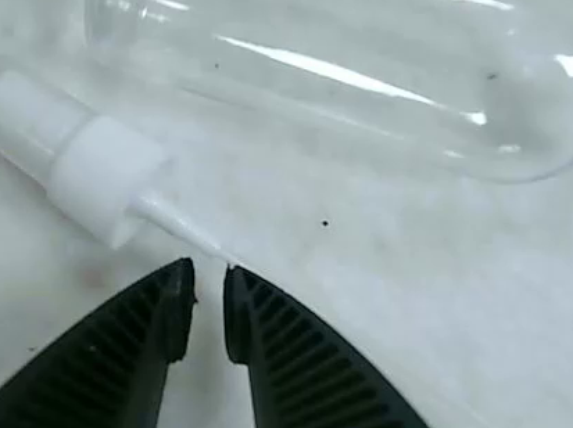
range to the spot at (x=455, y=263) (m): 0.148
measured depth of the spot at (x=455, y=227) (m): 0.149
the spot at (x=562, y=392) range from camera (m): 0.146
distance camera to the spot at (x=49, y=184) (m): 0.136
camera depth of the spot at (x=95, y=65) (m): 0.148
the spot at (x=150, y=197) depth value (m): 0.138
